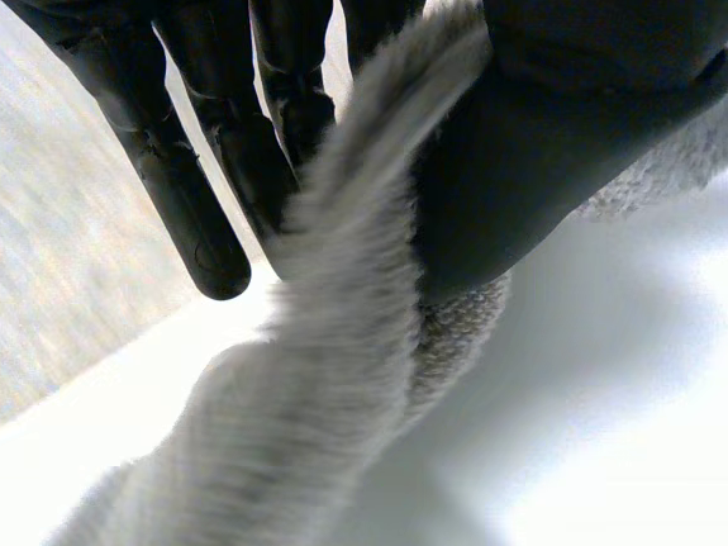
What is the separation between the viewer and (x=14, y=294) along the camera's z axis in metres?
0.566

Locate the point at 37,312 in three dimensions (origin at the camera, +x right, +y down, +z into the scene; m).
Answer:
(-0.385, 0.046, 0.580)

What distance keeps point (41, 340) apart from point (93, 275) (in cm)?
9.6

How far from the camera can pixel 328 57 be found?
27.31 inches

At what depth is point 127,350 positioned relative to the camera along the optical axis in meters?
0.615

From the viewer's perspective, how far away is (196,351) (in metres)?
0.517

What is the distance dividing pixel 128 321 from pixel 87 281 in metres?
0.068

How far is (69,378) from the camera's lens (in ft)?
1.987

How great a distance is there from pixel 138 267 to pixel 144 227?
0.170 ft

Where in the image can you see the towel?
(339,361)

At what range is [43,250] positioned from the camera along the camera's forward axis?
0.573m

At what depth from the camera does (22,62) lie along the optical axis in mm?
537

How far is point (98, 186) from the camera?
589mm

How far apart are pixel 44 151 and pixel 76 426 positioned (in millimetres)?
307

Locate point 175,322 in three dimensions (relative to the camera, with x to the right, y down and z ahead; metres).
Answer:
(-0.239, 0.063, 0.627)
